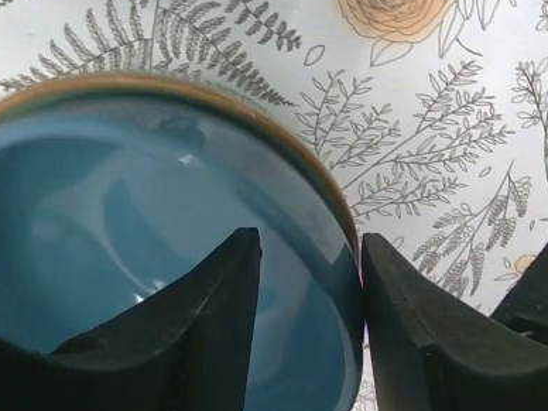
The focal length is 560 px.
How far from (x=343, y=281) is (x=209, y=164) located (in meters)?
0.04

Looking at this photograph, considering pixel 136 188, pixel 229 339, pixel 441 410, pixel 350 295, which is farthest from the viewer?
pixel 136 188

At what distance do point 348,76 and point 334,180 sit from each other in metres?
0.04

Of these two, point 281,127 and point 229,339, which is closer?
point 229,339

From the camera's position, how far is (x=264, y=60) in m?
0.19

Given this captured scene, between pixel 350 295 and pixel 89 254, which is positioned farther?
pixel 89 254

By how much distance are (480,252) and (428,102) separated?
7.6 cm

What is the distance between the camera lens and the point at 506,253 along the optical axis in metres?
0.24

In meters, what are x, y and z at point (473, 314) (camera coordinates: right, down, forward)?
(0.032, 0.018, 0.089)

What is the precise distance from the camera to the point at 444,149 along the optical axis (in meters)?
0.21

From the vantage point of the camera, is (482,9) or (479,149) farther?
(479,149)

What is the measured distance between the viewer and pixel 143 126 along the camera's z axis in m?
0.13

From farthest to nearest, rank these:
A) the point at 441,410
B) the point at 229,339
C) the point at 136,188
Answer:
the point at 136,188 > the point at 229,339 > the point at 441,410

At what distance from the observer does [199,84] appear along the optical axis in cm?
19.5

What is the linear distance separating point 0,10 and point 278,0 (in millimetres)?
91

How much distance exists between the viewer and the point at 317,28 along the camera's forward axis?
0.19m

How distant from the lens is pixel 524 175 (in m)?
0.22

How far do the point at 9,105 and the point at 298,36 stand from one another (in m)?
0.11

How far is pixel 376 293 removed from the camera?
118 millimetres

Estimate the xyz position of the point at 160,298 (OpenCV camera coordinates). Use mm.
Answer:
(-19, 16, 98)

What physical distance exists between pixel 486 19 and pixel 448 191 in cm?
6.9

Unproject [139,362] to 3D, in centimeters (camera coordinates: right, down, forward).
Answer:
(-1.5, 1.7, 6.4)

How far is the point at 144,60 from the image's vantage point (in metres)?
0.19
